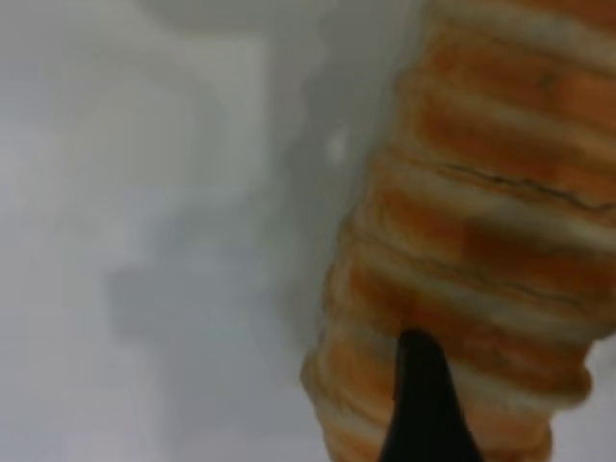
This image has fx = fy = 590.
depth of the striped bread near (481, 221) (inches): 4.4
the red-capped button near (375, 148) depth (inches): Red-capped button not found.
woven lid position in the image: Not in view.
